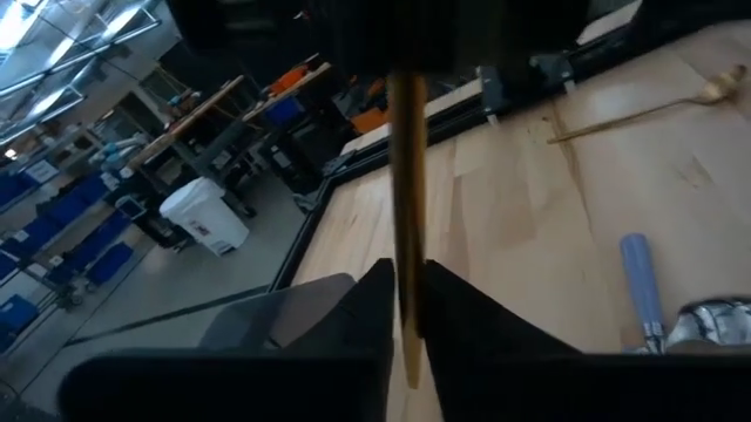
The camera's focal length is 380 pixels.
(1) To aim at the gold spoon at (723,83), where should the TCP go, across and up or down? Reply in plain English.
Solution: Translate 309 millimeters to the right and 50 millimeters up.
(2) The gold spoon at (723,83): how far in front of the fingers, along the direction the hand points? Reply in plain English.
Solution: 274 millimeters.
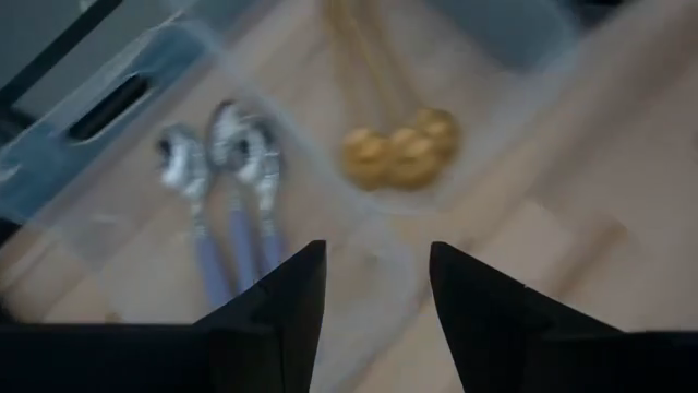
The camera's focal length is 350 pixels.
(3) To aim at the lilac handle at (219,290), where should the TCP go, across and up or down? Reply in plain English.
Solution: Translate 97 millimeters to the left and 81 millimeters down.
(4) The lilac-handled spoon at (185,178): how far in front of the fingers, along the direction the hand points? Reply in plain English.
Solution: 141 millimeters.
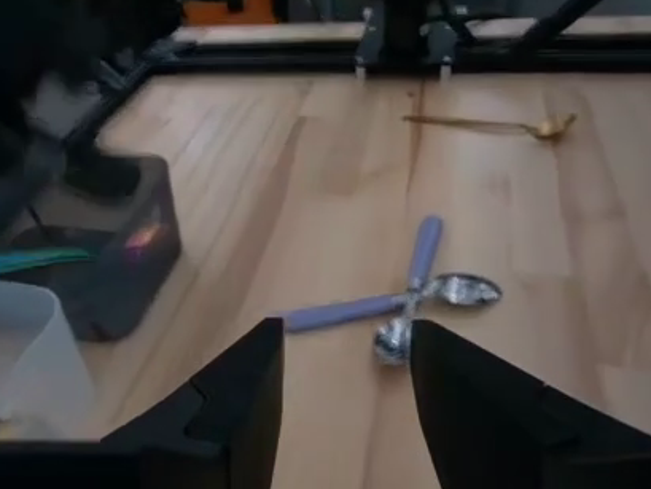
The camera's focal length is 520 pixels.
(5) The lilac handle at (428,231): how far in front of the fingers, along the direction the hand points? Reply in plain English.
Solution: 314 millimeters.
